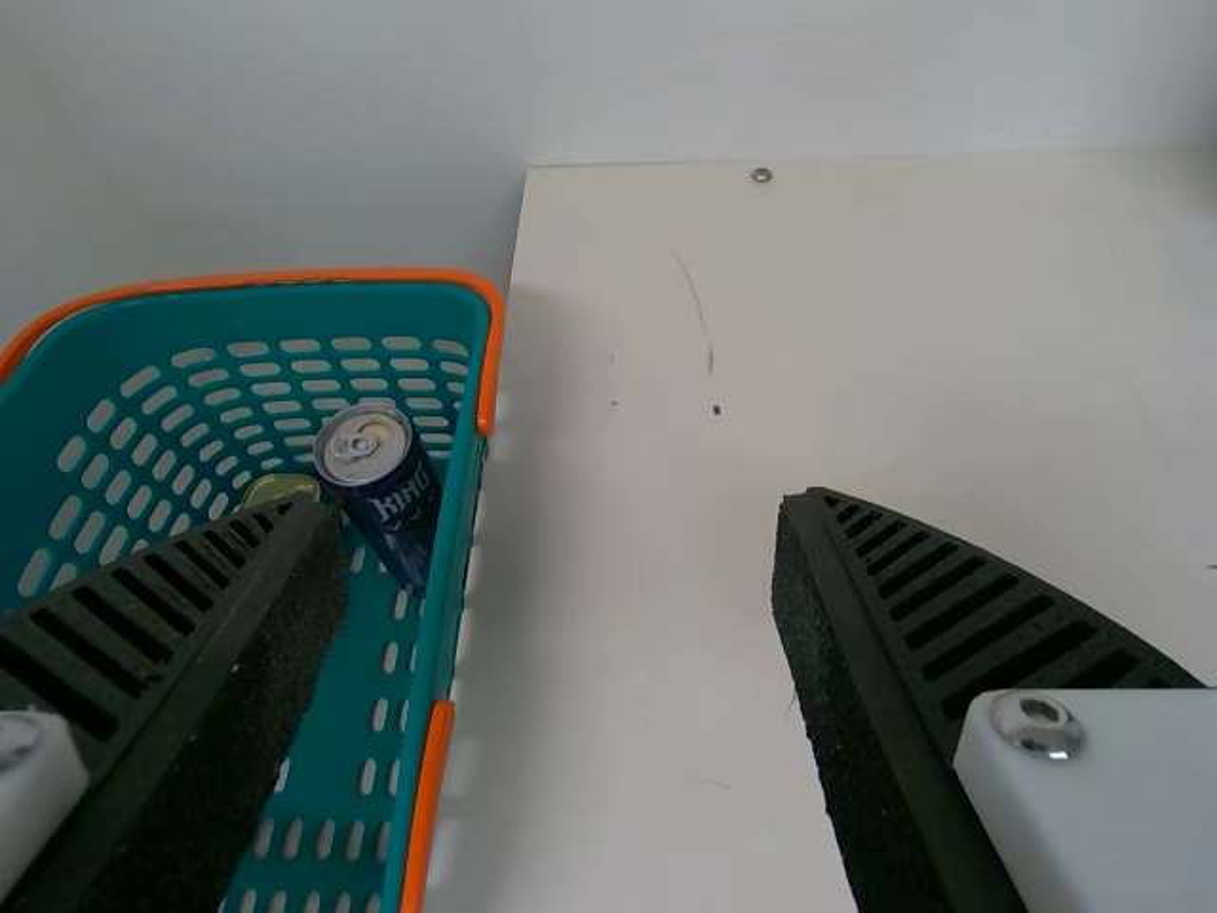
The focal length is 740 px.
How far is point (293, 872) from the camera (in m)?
0.43
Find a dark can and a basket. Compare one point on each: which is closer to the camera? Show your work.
Dark can: pixel (369, 457), depth ≈ 40.0 cm
Basket: pixel (149, 398), depth ≈ 46.8 cm
Comparison: 40.0 < 46.8
Closer to the camera: dark can
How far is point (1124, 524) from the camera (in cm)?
36.5
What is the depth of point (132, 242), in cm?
58.2
